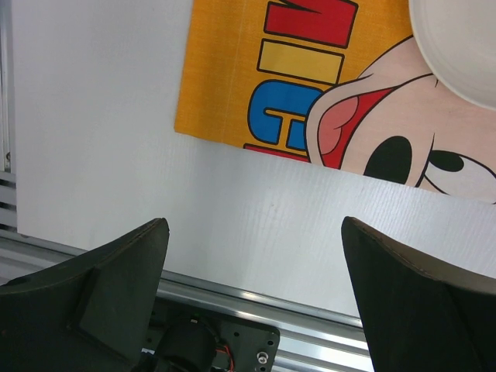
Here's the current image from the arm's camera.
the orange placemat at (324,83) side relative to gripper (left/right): right
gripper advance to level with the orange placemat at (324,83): 0.164 m
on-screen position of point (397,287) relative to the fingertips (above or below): below
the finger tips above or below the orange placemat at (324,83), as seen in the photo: below
